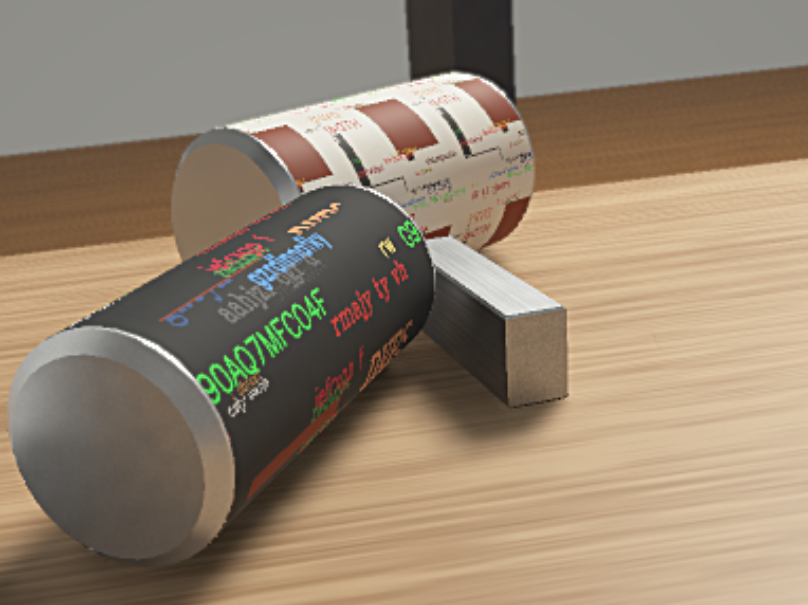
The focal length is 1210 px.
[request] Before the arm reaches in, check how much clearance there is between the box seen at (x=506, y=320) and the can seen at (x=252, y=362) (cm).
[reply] 0.4 cm
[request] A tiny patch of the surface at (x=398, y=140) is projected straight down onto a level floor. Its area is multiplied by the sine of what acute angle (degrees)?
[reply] 41°
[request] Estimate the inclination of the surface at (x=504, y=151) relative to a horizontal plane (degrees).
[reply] 74°
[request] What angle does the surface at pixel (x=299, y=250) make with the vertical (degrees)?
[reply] 62°
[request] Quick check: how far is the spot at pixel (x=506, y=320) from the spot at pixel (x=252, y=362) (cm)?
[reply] 8.5 cm
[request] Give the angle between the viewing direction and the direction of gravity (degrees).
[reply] 73°
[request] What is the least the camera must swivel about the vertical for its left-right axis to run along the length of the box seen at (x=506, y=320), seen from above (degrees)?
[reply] 72°
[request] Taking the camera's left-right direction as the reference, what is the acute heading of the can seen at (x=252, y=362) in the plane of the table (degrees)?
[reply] 70°
